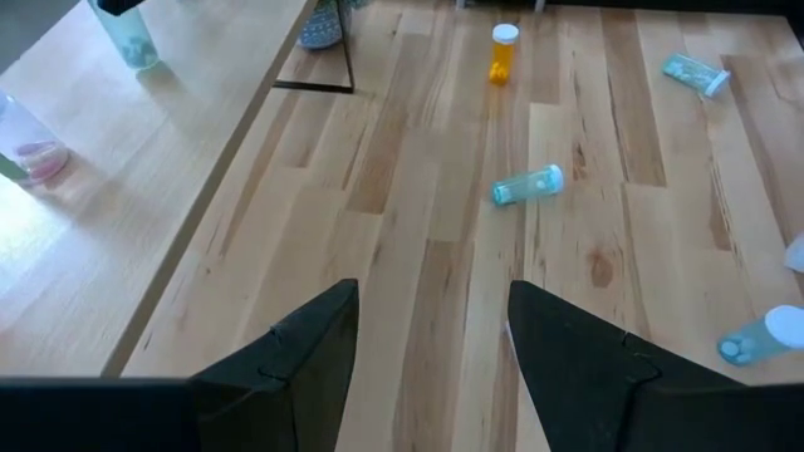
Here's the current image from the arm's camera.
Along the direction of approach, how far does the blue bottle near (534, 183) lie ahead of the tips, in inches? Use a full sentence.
Measured along the approach axis, the fingertips are short of the blue bottle near (534, 183) by 11 inches.
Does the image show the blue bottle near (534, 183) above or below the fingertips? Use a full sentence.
The blue bottle near (534, 183) appears above the fingertips in the image.
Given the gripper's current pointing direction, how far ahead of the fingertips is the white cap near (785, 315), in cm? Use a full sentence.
The approach-axis offset between the TCP and the white cap near (785, 315) is 13 centimetres.
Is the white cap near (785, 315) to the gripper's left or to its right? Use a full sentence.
Horizontally, the white cap near (785, 315) is offset from the gripper to the right.
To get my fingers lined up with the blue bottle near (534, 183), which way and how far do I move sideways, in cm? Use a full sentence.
The arm's lateral step to align the jaws with the blue bottle near (534, 183) is 11 centimetres to the right.
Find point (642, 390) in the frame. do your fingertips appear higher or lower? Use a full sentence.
The fingertips are higher in the frame.
